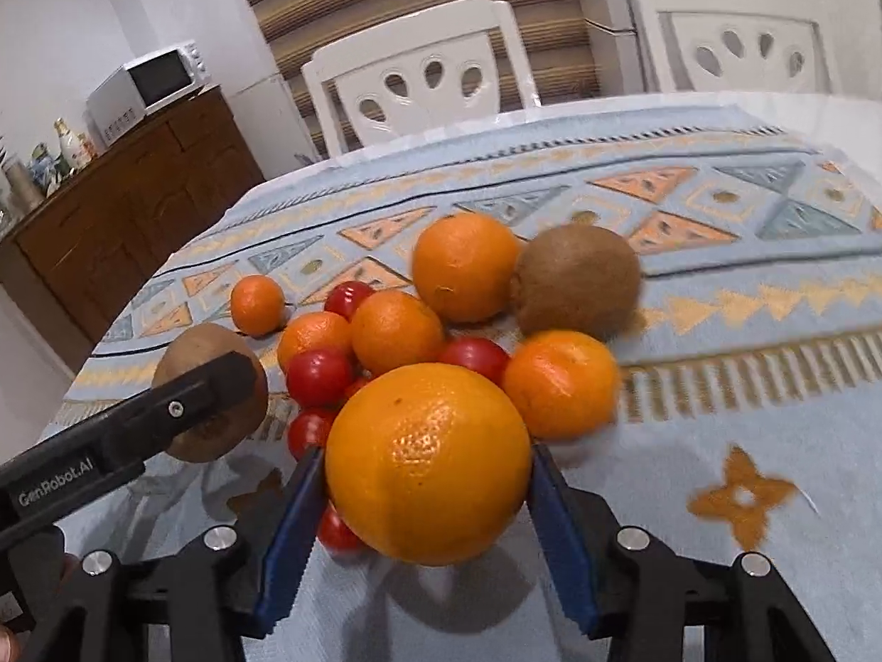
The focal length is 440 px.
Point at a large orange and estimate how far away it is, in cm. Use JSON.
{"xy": [430, 448], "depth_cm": 9.6}
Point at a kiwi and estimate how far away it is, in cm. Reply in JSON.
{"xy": [576, 278], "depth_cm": 16.3}
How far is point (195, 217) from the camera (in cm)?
140.2
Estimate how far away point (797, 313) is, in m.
0.155
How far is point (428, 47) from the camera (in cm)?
59.3
